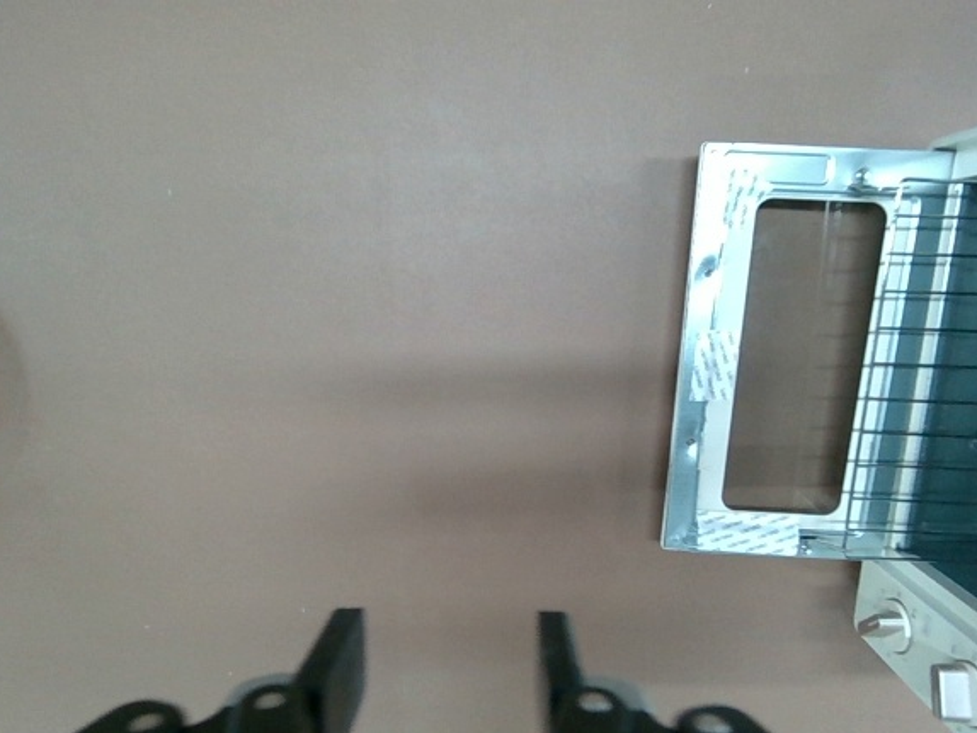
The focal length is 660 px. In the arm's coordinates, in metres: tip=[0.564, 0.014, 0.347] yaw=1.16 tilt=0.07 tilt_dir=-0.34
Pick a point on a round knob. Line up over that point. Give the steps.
Round knob: at (884, 626)
Going straight down, the gripper lands at: (488, 388)
Offset right in the picture ≈ 0.272 m
Offset up in the picture ≈ -0.160 m
Picture right, in the arm's axes = (cos(yaw), sin(yaw)) = (cos(1.16), sin(1.16)) = (0.399, 0.917)
Picture up, in the arm's axes = (-sin(yaw), cos(yaw)) = (-0.917, 0.399)
Move = offset right * picture right + offset up * picture up = 0.272 * (0.399, 0.917) + (-0.160) * (-0.917, 0.399) = (0.255, 0.186) m
New position = tip + move = (0.564, 0.014) + (0.255, 0.186) = (0.819, 0.200) m
Length of the move = sqrt(0.255^2 + 0.186^2) = 0.316 m
Lined up before the move (within 0.02 m)? 0.316 >= 0.02, so no
